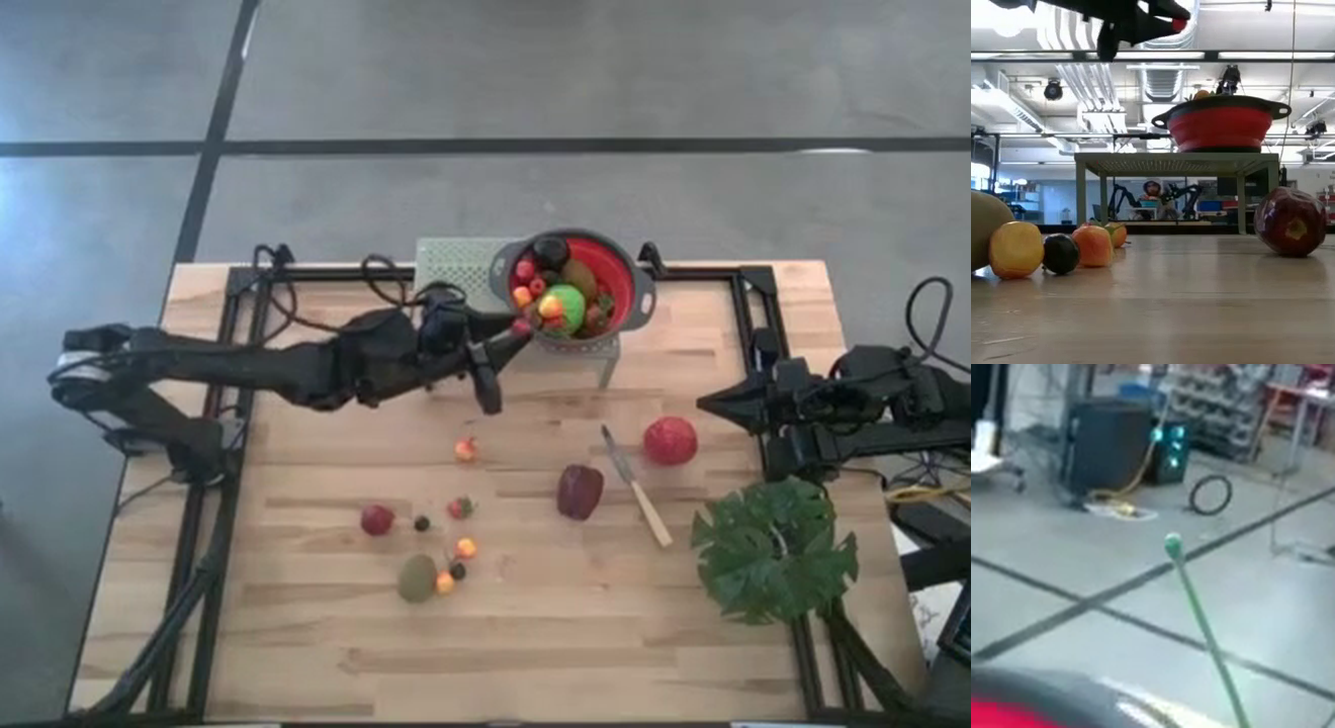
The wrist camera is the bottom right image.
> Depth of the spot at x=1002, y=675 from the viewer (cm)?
The spot at x=1002, y=675 sits about 33.0 cm away.
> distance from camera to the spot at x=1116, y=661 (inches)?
The depth is 107.2 in.
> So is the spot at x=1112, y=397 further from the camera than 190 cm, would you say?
yep
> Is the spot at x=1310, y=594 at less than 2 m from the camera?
nope
